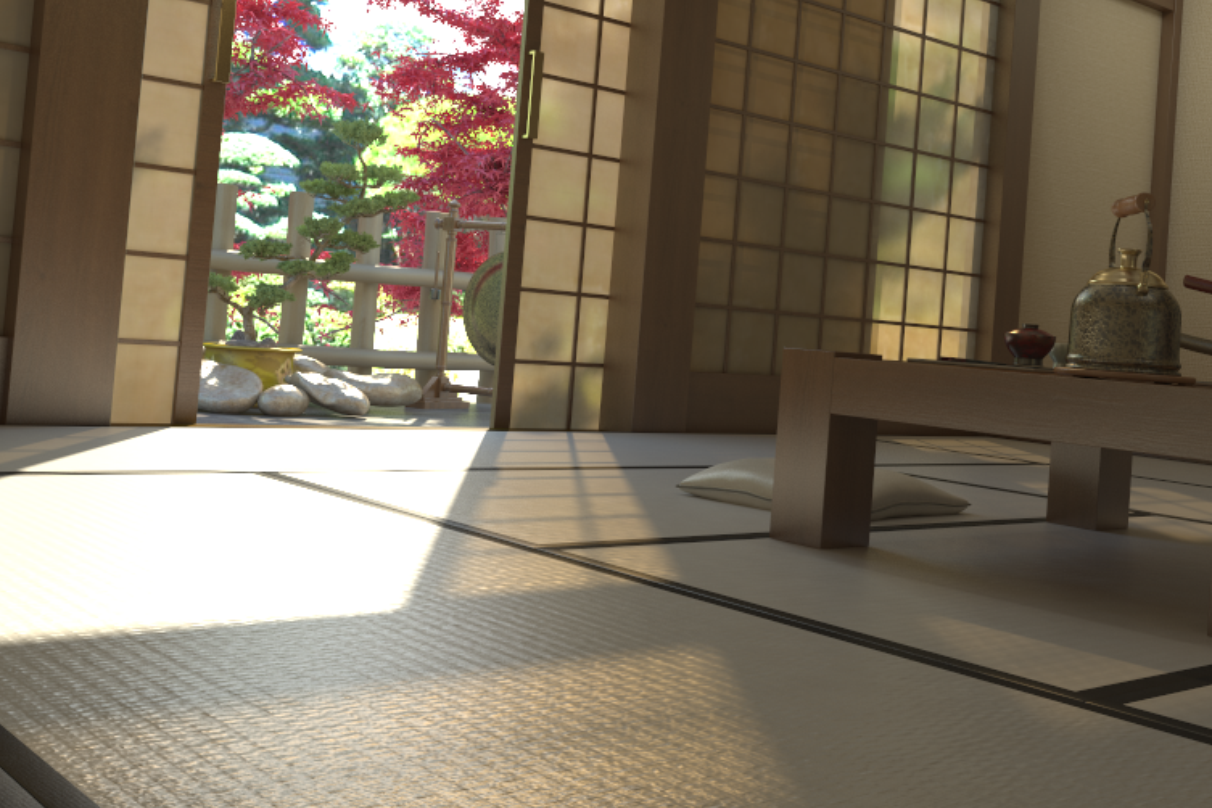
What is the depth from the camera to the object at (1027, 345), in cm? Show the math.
Opposite edges: (1005, 339), (1056, 339)
Actual span across the view ≈ 10.0 cm
Span in pixels = 1056 − 1005 = 51 px
Focal length ≈ 1430 px
Distance = focal length × actual span ÷ span in pixels = 1430 × 10.0 ÷ 51 = 280.4 cm
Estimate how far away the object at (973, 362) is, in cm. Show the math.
Opposite edges: (941, 359), (1003, 364)
Actual span across the view ≈ 12.6 cm
Span in pixels = √((1003 − 941)² + (364 − 359)²) = 62 px
Distance = focal length × actual span ÷ span in pixels = 1430 × 12.6 ÷ 62 = 290.6 cm
